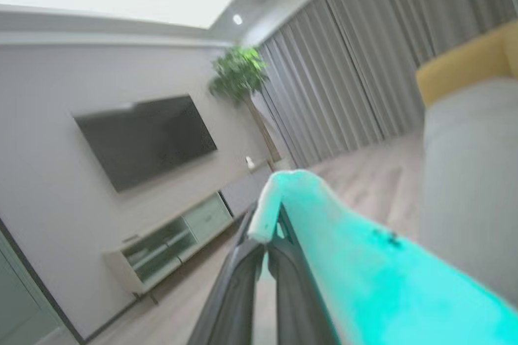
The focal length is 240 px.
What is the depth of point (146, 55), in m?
2.544
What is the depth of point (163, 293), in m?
1.880
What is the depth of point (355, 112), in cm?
326.5
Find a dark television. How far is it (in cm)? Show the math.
Position in the image: (144, 140)
Opposite edges: (133, 104), (163, 173)
Size in the image = √((163 − 133)² + (173 − 104)²) = 75 px
Actual size ≈ 69.6 cm
Depth = focal length × actual size / size in the image = 240 × 69.6 / 75 = 222.7 cm
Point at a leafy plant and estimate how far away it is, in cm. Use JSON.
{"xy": [239, 75], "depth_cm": 301.1}
